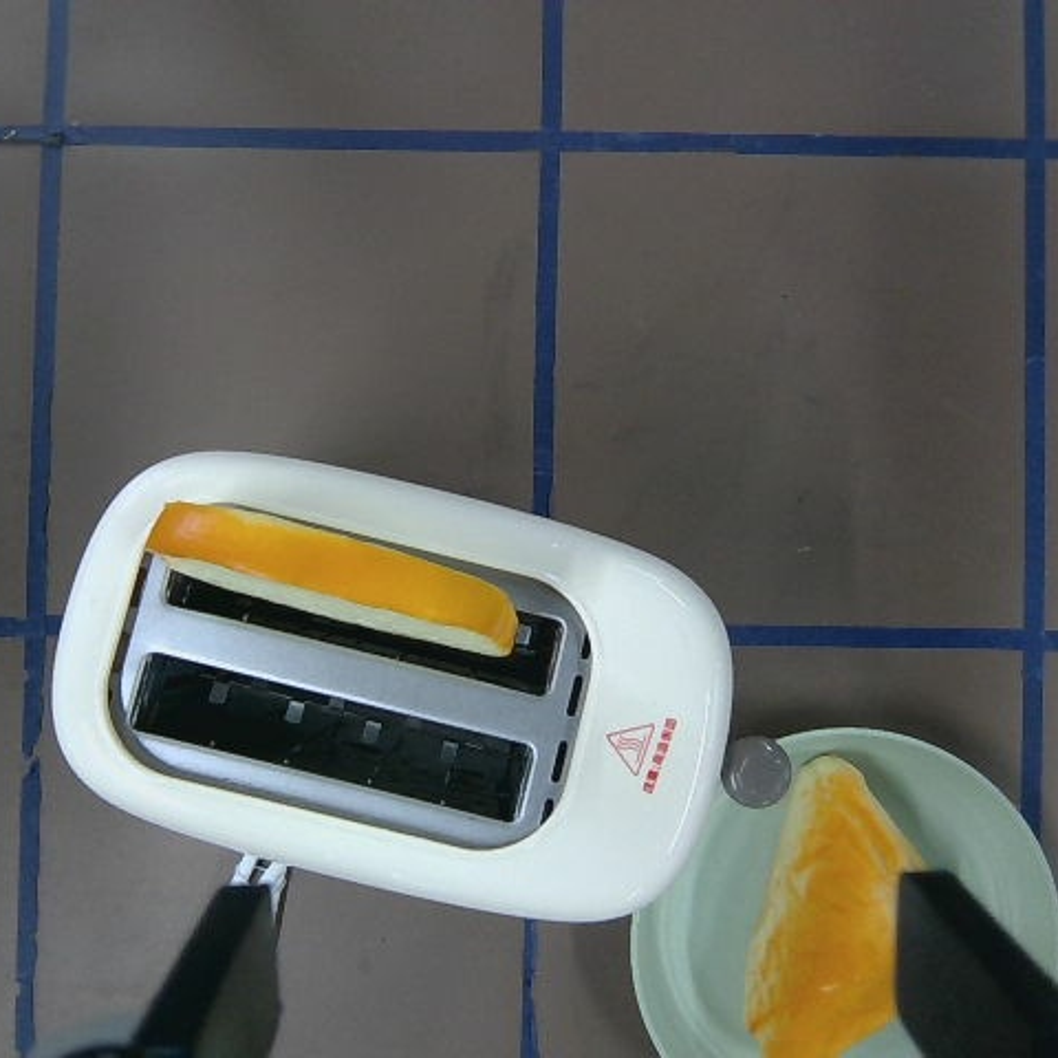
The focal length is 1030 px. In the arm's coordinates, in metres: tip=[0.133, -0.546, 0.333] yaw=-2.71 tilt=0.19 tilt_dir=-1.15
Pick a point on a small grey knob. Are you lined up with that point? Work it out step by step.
Small grey knob: at (754, 776)
Spot straight below the gripper: (541, 747)
Error right in the picture: about 0.073 m
Error up in the picture: about -0.014 m
Picture right, in the arm's axes = (cos(yaw), sin(yaw)) = (cos(-2.71), sin(-2.71)) = (-0.908, -0.418)
Picture up, in the arm's axes = (-sin(yaw), cos(yaw)) = (0.418, -0.908)
Move = error right * picture right + error up * picture up = 0.073 * (-0.908, -0.418) + (-0.014) * (0.418, -0.908) = (-0.072, -0.018) m
Goal = tip + move = (0.133, -0.546) + (-0.072, -0.018) = (0.061, -0.564) m
Length of the move = sqrt((-0.072)^2 + (-0.018)^2) = 0.074 m
Lined up (within 0.02 m)? 0.074 >= 0.02, so no
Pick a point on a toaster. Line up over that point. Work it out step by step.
Toaster: at (538, 781)
Spot straight below the gripper: (541, 747)
Error right in the picture: about -0.001 m
Error up in the picture: about -0.010 m
Picture right, in the arm's axes = (cos(yaw), sin(yaw)) = (cos(-2.71), sin(-2.71)) = (-0.908, -0.418)
Picture up, in the arm's axes = (-sin(yaw), cos(yaw)) = (0.418, -0.908)
Move = error right * picture right + error up * picture up = -0.001 * (-0.908, -0.418) + (-0.010) * (0.418, -0.908) = (-0.003, 0.009) m
Goal = tip + move = (0.133, -0.546) + (-0.003, 0.009) = (0.130, -0.537) m
Length of the move = sqrt((-0.003)^2 + 0.009^2) = 0.009 m
Lined up already (within 0.02 m)? 0.009 < 0.02, so yes
